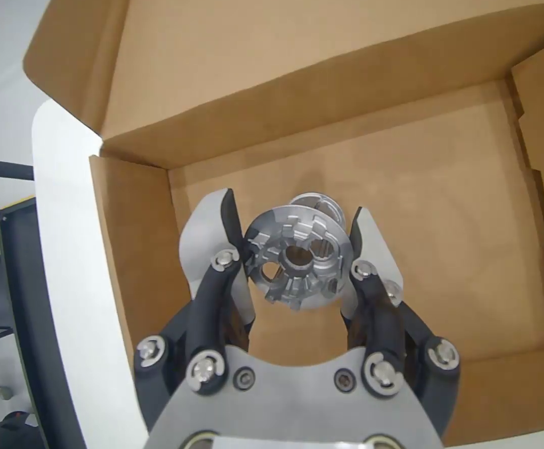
What is the distance between the camera and the gear at (296,261)? (Unit: cm) -> 12.9cm
What's the depth to point (66,117)? (Unit: cm) -> 27.8cm
Find out if point (526,36) is farther than 7cm from the camera
(Y/N) -> Y
Find the depth of point (305,175). (Unit: cm) -> 19.9cm
What's the depth of point (385,25) in this frame? (Unit: cm) -> 11.9cm
How much distance separates the camera from point (531,164)? (Unit: cm) -> 15.4cm
Estimate the camera's range to point (525,140). (Unit: cm) -> 15.5cm
